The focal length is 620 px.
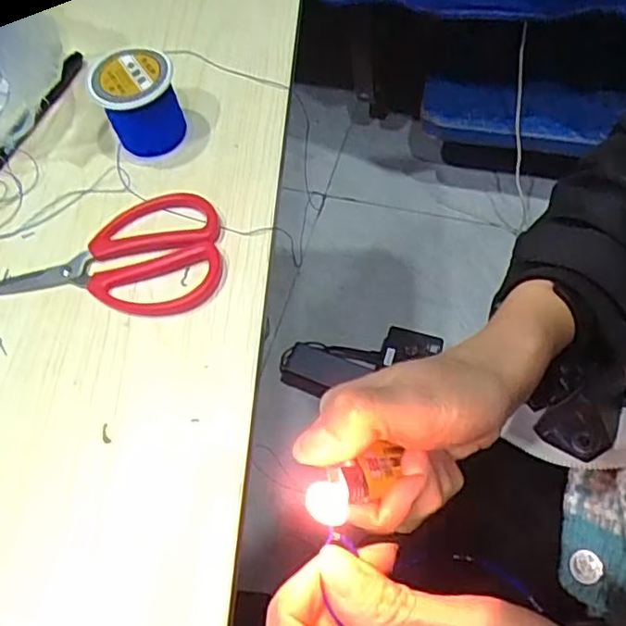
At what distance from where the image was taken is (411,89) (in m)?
0.993

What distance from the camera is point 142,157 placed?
17.14 inches

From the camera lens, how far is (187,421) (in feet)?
1.132

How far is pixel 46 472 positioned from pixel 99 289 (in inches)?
4.43

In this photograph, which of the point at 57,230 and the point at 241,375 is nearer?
the point at 241,375

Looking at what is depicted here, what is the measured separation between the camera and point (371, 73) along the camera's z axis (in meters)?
0.965

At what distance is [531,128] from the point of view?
0.881 meters

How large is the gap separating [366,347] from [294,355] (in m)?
0.117

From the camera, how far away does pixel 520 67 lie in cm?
86.3

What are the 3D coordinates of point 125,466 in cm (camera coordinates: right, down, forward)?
(-10.2, 8.3, 33.8)

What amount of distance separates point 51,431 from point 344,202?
75.7 cm

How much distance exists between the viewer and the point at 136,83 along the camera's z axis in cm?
40.0

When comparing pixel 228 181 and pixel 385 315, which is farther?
pixel 385 315

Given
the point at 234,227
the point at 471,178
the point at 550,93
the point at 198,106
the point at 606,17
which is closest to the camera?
the point at 234,227

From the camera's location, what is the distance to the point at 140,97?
1.286 ft

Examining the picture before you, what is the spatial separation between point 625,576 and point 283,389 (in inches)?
23.87

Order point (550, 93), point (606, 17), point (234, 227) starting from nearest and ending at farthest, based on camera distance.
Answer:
point (234, 227)
point (606, 17)
point (550, 93)

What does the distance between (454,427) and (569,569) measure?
16.1cm

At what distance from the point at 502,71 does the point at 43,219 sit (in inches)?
27.70

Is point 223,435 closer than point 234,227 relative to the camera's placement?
Yes

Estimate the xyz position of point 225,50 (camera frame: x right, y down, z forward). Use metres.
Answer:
(-0.068, -0.203, 0.481)

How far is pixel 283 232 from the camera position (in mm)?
989

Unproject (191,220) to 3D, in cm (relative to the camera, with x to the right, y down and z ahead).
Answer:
(-8.0, -6.1, 40.9)
